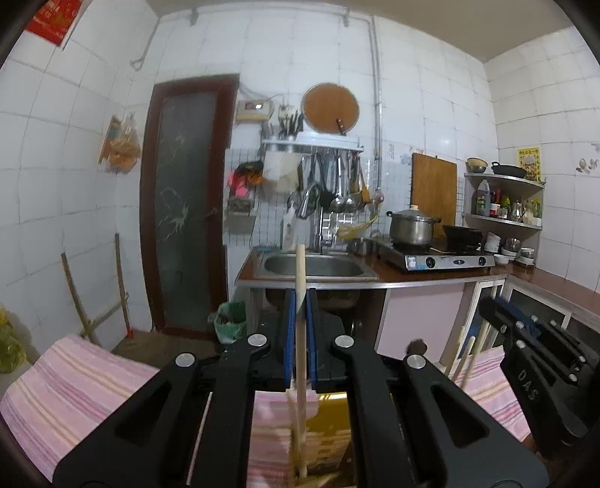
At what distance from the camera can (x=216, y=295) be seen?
1.463 metres

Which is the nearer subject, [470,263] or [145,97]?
[470,263]

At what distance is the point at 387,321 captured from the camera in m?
0.953

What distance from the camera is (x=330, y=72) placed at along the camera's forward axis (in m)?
1.246

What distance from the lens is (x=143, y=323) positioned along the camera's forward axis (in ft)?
4.743

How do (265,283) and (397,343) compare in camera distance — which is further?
(397,343)

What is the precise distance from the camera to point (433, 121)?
1.356m

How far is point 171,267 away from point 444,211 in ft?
6.484

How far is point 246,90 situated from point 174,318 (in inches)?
65.85

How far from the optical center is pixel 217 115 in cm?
124.9

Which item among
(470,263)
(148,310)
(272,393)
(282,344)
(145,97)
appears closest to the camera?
(282,344)

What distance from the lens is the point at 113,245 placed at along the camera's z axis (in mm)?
1268

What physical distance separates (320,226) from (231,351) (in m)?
1.269

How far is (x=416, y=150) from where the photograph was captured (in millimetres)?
1382

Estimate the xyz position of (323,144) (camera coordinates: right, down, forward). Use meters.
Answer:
(0.133, -0.550, 1.262)

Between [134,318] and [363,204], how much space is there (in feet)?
6.280

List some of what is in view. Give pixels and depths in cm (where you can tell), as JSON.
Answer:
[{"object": "pink striped cloth", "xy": [75, 383]}, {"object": "yellow utensil holder", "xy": [330, 424], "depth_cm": 15.5}]

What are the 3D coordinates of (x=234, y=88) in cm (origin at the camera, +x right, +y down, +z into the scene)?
(-42.3, -97.0, 121.8)
